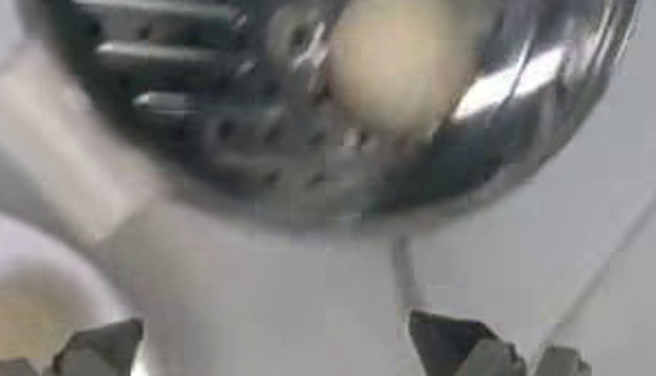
What's the distance to the spot at pixel x=486, y=275 from the camera position?
1. 113.3 centimetres
2. 59.1 centimetres
-> 2
What's the distance to the spot at pixel x=641, y=275 from the camera position?
1. 62.8 centimetres
2. 238.5 centimetres
3. 122.4 centimetres
-> 1
What's the distance to the spot at pixel x=355, y=326 from the camera position?
1. 55.7 centimetres
2. 25.9 centimetres
-> 1
What's the distance to the spot at pixel x=322, y=175 from the camera position?
1. 73.9 centimetres
2. 39.0 centimetres
-> 2
What's the distance to the spot at pixel x=384, y=363 from the camera position?
1. 56.5 centimetres
2. 99.6 centimetres
-> 1
What's the distance to the spot at pixel x=180, y=16 from the camera position?
1. 54.6 centimetres
2. 23.9 centimetres
3. 36.1 centimetres
-> 3
distance camera the spot at pixel x=435, y=94
1. 35.7 centimetres
2. 156.4 centimetres
3. 74.7 centimetres
-> 1
Work out how far the spot at pixel x=322, y=175 is from the spot at pixel x=180, y=16.
1. 11.0 centimetres
2. 24.2 centimetres
-> 1
